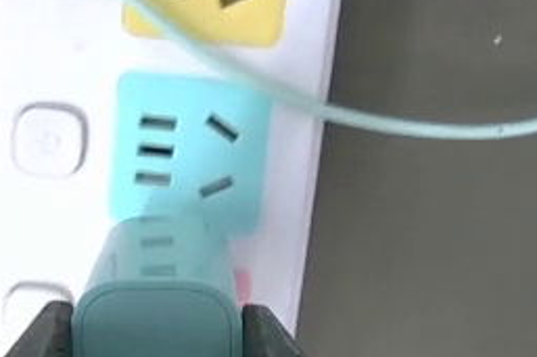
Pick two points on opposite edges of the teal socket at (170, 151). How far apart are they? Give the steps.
Real size ≈ 3.4 cm
Edges: (113, 145), (265, 163)
Apparent size = √((265 - 113)² + (163 - 145)²) = 153 px
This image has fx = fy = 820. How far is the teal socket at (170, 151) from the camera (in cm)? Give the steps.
Depth = focal length · real size / apparent size = 820 · 3.4 / 153 = 18.2 cm
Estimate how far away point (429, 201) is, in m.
0.21
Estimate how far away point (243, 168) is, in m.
0.18
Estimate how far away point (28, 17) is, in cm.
18.0
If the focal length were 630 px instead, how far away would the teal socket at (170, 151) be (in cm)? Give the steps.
Depth = focal length · real size / apparent size = 630 · 3.4 / 153 = 14.0 cm
